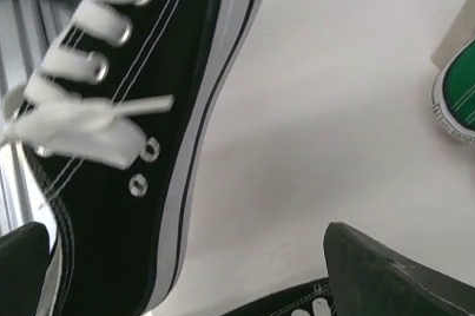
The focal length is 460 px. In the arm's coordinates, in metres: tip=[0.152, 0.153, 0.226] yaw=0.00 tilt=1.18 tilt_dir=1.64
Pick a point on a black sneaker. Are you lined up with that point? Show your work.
Black sneaker: pixel (147, 46)
Where the gripper would land if lowered vertically: (229, 283)
Gap right in the picture ≈ -0.013 m
Gap up in the picture ≈ 0.066 m
Picture right, in the arm's axes = (cos(yaw), sin(yaw)) = (cos(0.00), sin(0.00)) = (1.000, 0.000)
Picture up, in the arm's axes = (-sin(yaw), cos(yaw)) = (0.000, 1.000)
Move = gap right * picture right + gap up * picture up = -0.013 * (1.000, 0.000) + 0.066 * (0.000, 1.000) = (-0.013, 0.066) m
Target = tip + move = (0.152, 0.153) + (-0.013, 0.066) = (0.139, 0.219) m
Distance to move = sqrt((-0.013)^2 + 0.066^2) = 0.067 m
Lined up (within 0.02 m)? 0.067 >= 0.02, so no
